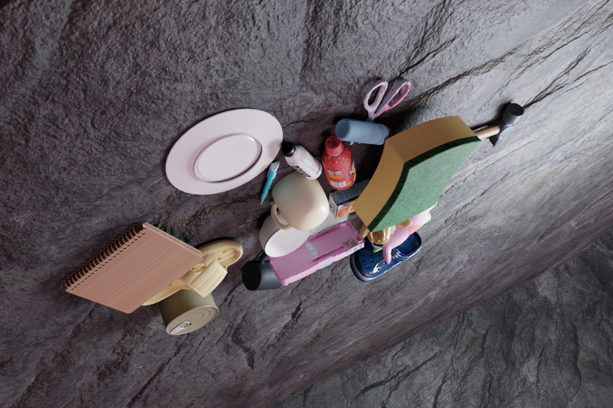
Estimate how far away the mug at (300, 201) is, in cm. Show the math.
Opposite edges: (297, 171), (297, 229)
Physical size: about 11.5 cm
Size in the image = 229 - 171 = 58 px
Focal length: about 520 px
Depth = focal length * physical size / size in the image = 520 * 11.5 / 58 = 103.1 cm
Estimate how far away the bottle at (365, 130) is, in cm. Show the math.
Opposite edges: (334, 128), (389, 135)
Physical size: about 10.1 cm
Size in the image = sqrt((389 - 334)^2 + (135 - 128)^2) = 55 px
Depth = focal length * physical size / size in the image = 520 * 10.1 / 55 = 95.5 cm
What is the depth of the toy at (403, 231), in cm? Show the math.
Opposite edges: (434, 205), (384, 259)
Physical size: about 18.9 cm
Size in the image = sqrt((434 - 384)^2 + (259 - 205)^2) = 74 px
Depth = focal length * physical size / size in the image = 520 * 18.9 / 74 = 132.8 cm
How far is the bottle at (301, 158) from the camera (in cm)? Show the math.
Opposite edges: (282, 143), (319, 176)
Physical size: about 9.1 cm
Size in the image = sqrt((319 - 282)^2 + (176 - 143)^2) = 50 px
Depth = focal length * physical size / size in the image = 520 * 9.1 / 50 = 94.6 cm
